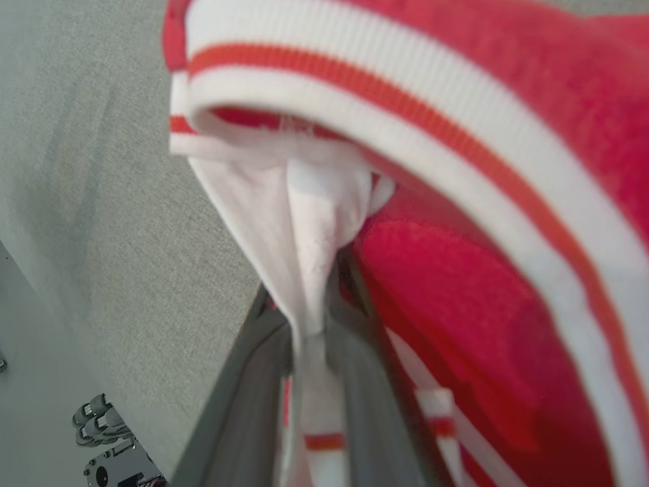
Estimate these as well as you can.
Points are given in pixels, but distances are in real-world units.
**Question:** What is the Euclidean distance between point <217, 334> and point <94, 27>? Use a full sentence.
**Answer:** Point <217, 334> and point <94, 27> are 20.1 cm apart.

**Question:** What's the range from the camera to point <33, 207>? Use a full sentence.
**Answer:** The camera sees point <33, 207> at a depth of 24.5 cm.

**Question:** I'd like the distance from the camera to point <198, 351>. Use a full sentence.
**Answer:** In this image, the depth of point <198, 351> is roughly 16.4 cm.

